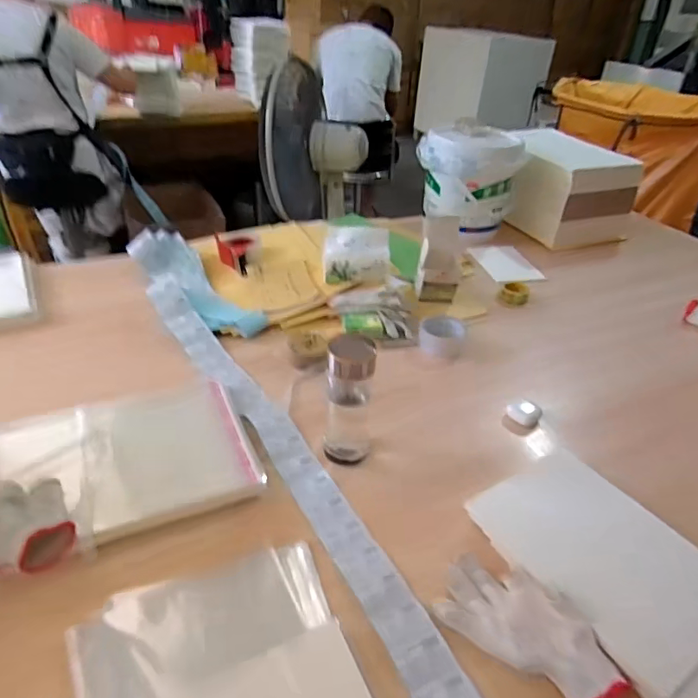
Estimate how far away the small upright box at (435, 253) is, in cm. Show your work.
Endpoints: (439, 216), (437, 302)
True span ≈ 18.5 cm
Span in the image = √((439 − 437)² + (302 − 216)²) = 86 px
Focal length ≈ 510 px
Depth = focal length × true span ÷ span in the image = 510 × 18.5 ÷ 86 = 109.7 cm
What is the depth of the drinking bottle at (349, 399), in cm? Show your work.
Endpoints: (353, 334), (347, 464)
True span ≈ 17.7 cm
Span in the image = √((353 − 347)² + (464 − 334)²) = 130 px
Depth = focal length × true span ÷ span in the image = 510 × 17.7 ÷ 130 = 69.4 cm
